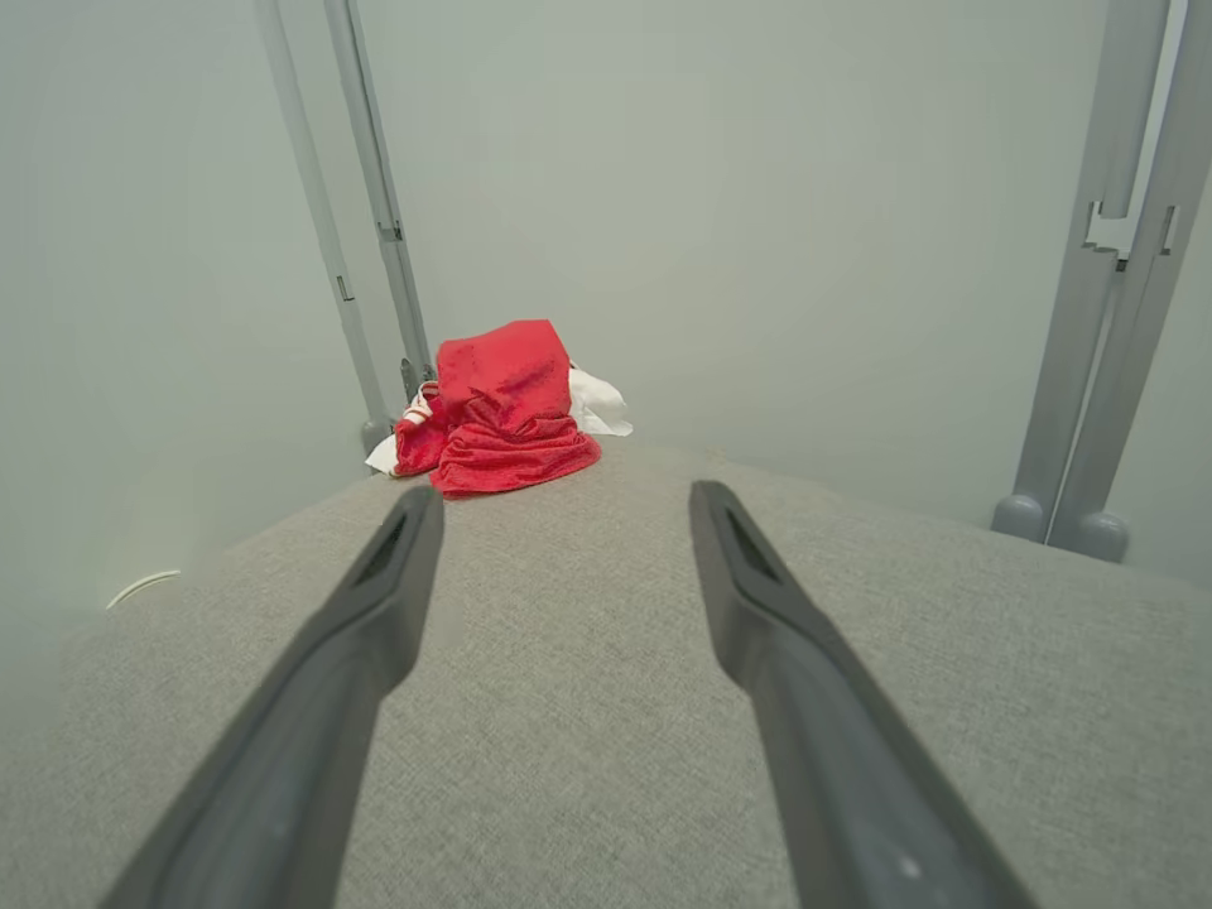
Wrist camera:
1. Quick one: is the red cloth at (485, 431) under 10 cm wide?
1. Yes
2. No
2
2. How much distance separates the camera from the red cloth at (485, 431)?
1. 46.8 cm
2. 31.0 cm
1
